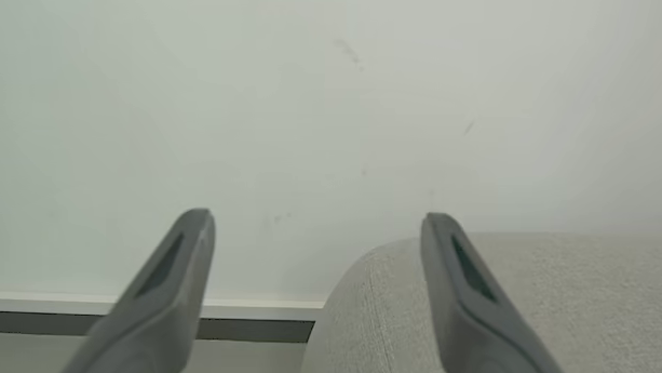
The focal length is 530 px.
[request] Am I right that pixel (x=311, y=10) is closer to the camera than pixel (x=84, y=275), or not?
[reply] yes
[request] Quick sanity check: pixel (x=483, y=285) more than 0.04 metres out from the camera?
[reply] yes
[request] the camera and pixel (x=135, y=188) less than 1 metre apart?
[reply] yes
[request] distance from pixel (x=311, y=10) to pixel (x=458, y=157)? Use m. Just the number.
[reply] 0.252
